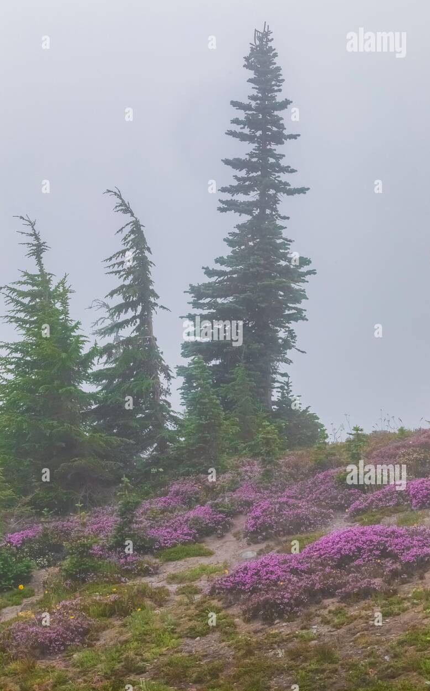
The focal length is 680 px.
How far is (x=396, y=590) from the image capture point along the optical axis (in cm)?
1386

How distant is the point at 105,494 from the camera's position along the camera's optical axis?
25923mm

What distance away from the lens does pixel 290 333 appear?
38.5 meters

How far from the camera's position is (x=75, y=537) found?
19845 millimetres

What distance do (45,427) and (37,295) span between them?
6.11 m

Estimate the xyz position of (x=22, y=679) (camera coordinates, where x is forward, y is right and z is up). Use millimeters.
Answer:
(12531, -3579, -6223)

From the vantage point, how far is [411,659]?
36.1 ft

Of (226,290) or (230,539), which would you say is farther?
(226,290)

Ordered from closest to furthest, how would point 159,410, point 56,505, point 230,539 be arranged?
point 230,539
point 56,505
point 159,410

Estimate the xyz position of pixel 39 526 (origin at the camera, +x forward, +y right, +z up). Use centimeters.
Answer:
(2184, -569, -585)

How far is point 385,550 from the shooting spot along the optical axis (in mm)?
15598

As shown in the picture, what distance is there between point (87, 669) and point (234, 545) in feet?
24.5

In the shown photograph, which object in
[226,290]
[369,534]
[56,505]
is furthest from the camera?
[226,290]

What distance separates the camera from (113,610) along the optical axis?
15.5 m

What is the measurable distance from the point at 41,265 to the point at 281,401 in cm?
1430

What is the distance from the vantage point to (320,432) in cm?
3360

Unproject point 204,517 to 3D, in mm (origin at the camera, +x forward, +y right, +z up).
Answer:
(21439, -343, -5461)

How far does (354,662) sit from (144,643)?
14.7 ft

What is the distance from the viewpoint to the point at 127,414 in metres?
30.1

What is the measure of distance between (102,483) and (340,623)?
15.1 metres

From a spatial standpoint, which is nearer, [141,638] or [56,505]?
[141,638]

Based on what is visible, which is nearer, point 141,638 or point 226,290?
point 141,638

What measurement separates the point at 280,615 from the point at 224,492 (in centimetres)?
963
